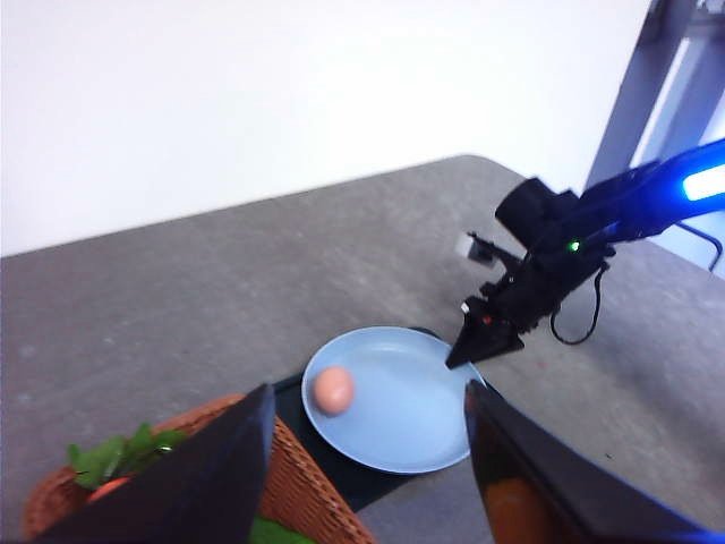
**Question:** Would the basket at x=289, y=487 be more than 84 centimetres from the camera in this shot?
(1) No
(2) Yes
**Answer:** (1) No

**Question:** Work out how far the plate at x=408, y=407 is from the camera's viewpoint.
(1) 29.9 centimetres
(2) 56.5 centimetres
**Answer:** (2) 56.5 centimetres

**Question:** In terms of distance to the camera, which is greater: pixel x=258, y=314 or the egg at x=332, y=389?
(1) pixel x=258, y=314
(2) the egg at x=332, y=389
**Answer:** (1) pixel x=258, y=314

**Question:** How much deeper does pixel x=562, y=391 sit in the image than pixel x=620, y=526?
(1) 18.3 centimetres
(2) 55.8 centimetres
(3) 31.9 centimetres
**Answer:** (2) 55.8 centimetres

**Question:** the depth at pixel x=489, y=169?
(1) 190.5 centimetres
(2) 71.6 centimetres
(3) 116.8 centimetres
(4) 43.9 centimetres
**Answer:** (3) 116.8 centimetres

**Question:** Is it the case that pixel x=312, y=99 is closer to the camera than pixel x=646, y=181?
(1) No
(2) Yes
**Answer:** (1) No

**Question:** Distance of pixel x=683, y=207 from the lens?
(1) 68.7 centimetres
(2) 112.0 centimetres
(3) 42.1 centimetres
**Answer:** (3) 42.1 centimetres

